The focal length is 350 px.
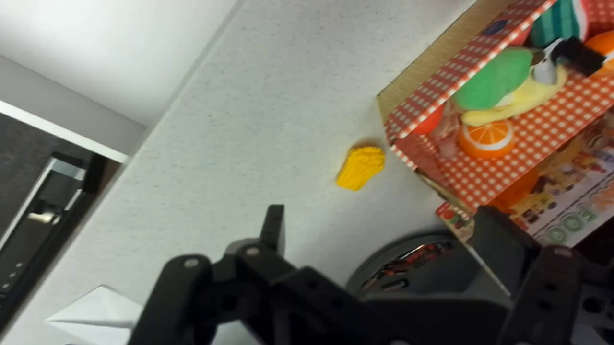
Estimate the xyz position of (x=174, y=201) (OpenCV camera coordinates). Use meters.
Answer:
(-0.150, 0.032, 0.393)

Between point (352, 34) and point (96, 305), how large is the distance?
1.462 feet

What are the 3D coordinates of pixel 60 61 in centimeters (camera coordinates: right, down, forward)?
(-30.1, -13.6, 42.8)

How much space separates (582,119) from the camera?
379 millimetres

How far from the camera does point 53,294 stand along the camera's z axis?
0.413 metres

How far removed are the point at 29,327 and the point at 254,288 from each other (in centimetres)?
48.4

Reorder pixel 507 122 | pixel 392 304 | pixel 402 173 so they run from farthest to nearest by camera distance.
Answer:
1. pixel 402 173
2. pixel 507 122
3. pixel 392 304

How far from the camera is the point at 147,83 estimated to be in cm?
47.1

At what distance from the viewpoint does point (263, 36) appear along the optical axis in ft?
1.063

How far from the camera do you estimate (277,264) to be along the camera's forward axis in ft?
0.355

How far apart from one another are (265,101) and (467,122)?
9.11 inches

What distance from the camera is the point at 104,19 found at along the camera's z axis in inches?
16.39

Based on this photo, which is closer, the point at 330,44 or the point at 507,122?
the point at 330,44

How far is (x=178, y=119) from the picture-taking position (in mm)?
343

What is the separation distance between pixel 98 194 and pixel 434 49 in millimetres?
490

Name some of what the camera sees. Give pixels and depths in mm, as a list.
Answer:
- basket [451, 77]: 309 mm
- green plush toy [494, 81]: 341 mm

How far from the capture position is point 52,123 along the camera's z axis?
1.189ft

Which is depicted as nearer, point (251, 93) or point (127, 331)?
point (251, 93)
